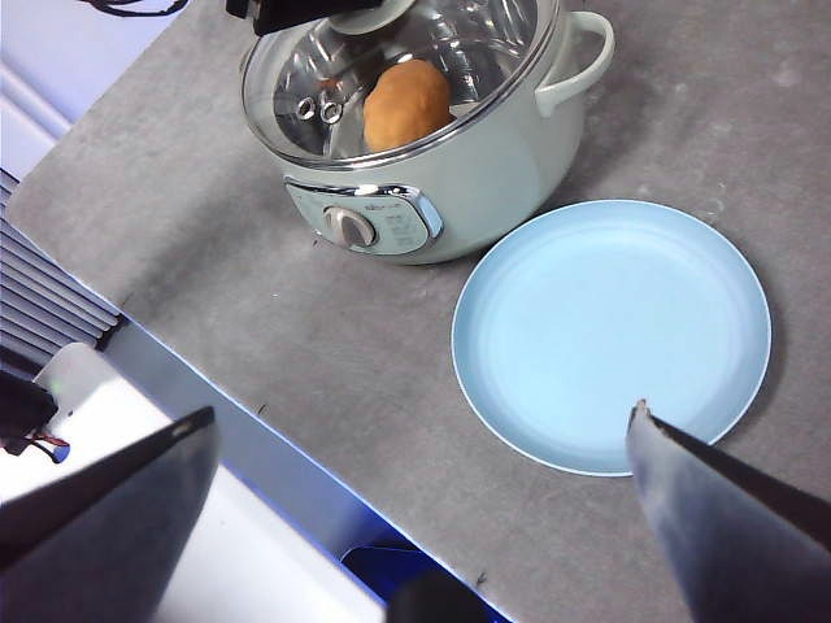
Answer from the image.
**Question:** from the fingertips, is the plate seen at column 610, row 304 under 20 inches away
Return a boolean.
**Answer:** True

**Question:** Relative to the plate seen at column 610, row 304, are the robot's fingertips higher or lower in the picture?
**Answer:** Lower.

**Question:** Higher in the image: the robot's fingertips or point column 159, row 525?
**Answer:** The robot's fingertips.

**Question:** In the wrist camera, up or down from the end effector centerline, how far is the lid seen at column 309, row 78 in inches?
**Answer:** Up 3 inches.

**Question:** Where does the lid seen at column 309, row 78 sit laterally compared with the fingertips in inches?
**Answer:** Left 4 inches.

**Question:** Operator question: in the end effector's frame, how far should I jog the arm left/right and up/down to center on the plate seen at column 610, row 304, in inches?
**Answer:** Right 5 inches, down 3 inches.

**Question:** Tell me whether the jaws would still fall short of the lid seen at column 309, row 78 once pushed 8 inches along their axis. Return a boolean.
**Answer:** True

